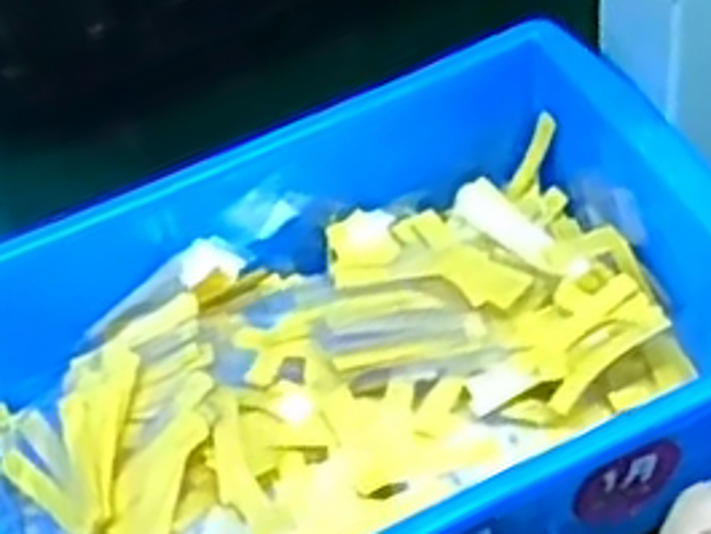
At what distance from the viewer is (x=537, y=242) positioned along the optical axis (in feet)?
1.36

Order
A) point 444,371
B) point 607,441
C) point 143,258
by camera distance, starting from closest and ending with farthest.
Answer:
1. point 607,441
2. point 444,371
3. point 143,258

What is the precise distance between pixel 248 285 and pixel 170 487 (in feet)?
0.23

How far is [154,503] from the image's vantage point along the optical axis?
0.39 m

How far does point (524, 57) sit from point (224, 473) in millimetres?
142

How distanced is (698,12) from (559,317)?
3.48 inches

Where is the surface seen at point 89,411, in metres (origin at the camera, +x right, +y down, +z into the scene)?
(-0.068, 0.037, 0.399)

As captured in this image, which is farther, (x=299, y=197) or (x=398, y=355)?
(x=299, y=197)

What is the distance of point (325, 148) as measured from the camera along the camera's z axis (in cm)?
44.0

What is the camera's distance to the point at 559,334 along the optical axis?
40.4 centimetres

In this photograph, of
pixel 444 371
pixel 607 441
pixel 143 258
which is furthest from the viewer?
pixel 143 258

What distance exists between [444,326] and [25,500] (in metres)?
0.12

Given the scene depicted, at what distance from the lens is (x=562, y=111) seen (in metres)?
0.43

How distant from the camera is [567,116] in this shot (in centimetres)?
42.7

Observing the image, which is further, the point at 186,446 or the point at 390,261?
the point at 390,261

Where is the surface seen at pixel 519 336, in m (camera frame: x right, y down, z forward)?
(0.043, 0.019, 0.406)

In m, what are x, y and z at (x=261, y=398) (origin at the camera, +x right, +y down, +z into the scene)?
(-0.024, 0.033, 0.394)

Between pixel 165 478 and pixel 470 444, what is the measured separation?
0.08 m

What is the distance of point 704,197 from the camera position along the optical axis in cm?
38.1

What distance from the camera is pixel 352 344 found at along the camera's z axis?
40.6 centimetres

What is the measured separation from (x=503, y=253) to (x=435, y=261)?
1.9cm

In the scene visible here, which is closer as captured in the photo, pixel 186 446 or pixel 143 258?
pixel 186 446

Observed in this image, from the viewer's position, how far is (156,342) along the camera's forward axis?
0.42 meters
